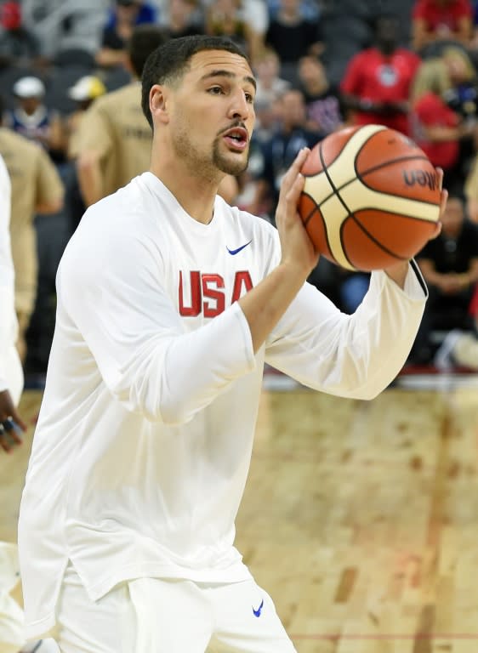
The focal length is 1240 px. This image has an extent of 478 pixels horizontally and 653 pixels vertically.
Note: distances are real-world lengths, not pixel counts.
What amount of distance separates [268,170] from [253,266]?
27.9 feet

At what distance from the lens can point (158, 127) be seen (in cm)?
288

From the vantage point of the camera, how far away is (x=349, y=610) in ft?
15.9

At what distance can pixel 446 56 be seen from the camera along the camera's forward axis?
1179 centimetres

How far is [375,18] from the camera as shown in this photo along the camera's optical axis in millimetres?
14414

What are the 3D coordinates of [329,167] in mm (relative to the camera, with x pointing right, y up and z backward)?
(179, 314, -2463)

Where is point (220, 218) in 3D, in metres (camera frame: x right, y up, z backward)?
(-0.04, 0.26, -2.98)

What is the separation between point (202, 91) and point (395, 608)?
9.07 feet

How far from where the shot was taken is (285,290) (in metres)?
2.35

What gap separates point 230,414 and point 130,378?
0.50 m

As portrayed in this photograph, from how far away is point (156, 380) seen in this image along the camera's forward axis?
2.36 m

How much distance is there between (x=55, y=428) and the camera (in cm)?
280

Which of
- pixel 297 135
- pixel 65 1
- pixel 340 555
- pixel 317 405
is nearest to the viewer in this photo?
pixel 340 555

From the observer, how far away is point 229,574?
9.39 feet

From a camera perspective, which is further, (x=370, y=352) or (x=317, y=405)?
(x=317, y=405)

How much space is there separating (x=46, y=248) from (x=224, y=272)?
8.07 metres

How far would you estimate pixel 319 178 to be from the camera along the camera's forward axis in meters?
2.46

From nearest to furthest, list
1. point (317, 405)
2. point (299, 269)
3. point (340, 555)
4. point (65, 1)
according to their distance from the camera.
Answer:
1. point (299, 269)
2. point (340, 555)
3. point (317, 405)
4. point (65, 1)

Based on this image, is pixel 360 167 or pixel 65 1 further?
pixel 65 1

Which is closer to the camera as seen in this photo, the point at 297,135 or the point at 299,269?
the point at 299,269

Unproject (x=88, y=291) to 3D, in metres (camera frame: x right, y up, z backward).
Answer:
(-0.31, 0.07, -2.56)

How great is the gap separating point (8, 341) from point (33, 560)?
4.66ft

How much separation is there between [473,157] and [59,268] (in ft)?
30.2
